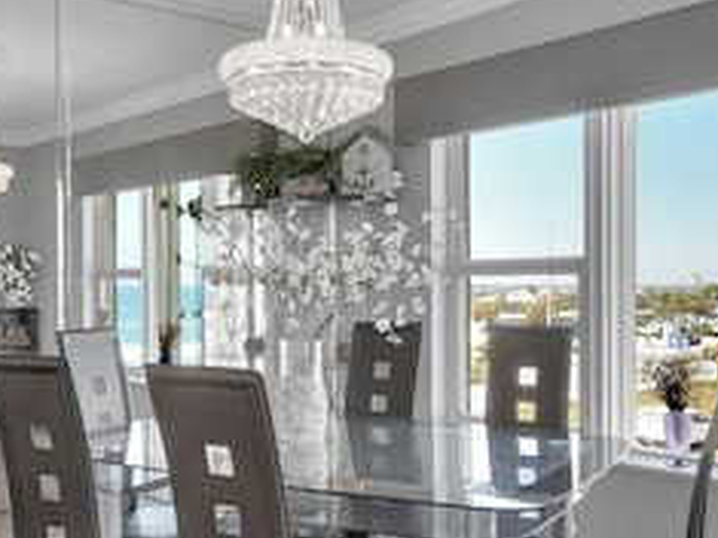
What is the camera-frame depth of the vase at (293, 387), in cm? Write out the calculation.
Edges: (292, 339), (292, 434)
Physical span across the view ≈ 32.1 cm
Span in the image = 434 − 339 = 95 px
Focal length ≈ 930 px
Depth = focal length × physical span ÷ span in the image = 930 × 32.1 ÷ 95 = 314.2 cm
